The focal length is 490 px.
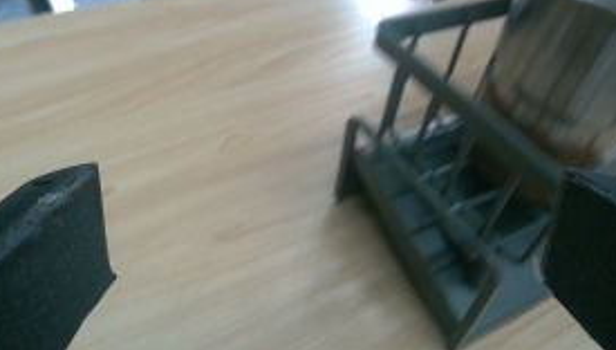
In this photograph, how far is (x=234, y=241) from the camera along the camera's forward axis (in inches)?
9.23

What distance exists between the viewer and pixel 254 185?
261 millimetres

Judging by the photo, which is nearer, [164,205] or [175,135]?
[164,205]

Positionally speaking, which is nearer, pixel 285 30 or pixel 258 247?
pixel 258 247

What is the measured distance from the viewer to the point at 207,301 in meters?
0.211

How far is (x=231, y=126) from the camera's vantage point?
11.46 inches

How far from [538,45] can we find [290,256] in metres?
0.136

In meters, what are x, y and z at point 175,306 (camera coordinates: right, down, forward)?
(-0.058, 0.057, 0.208)

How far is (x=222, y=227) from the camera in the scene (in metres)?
0.239

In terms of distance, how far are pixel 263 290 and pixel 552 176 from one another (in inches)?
5.16

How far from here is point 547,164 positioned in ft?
0.453

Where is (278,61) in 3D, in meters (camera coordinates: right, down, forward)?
(-0.021, -0.080, 0.343)

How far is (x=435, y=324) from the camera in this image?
0.708ft

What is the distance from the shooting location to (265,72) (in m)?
0.332

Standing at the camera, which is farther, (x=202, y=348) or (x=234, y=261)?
(x=234, y=261)

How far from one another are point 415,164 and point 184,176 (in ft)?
0.400

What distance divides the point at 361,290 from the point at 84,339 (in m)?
0.121
